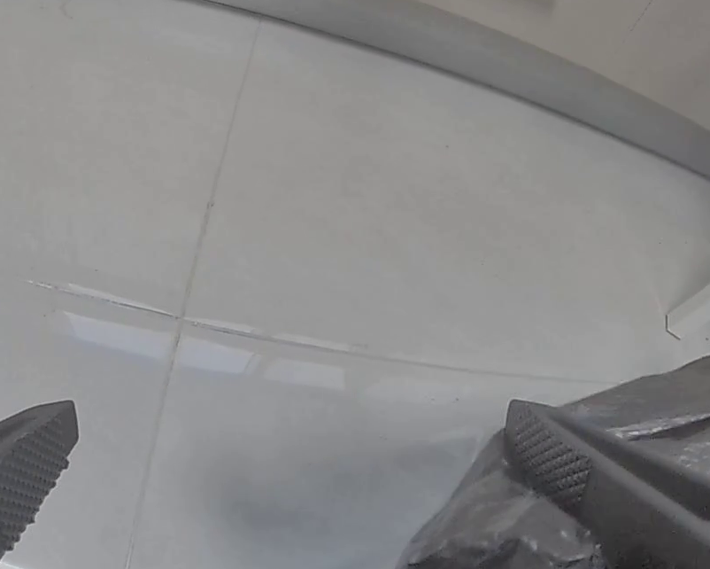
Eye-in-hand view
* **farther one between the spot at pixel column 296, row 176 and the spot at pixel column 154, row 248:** The spot at pixel column 296, row 176
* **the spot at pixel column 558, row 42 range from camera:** 0.544 m
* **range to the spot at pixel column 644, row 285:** 0.542 m
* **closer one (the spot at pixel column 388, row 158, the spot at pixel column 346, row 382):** The spot at pixel column 346, row 382
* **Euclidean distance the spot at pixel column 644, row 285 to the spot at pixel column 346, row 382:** 0.424 m
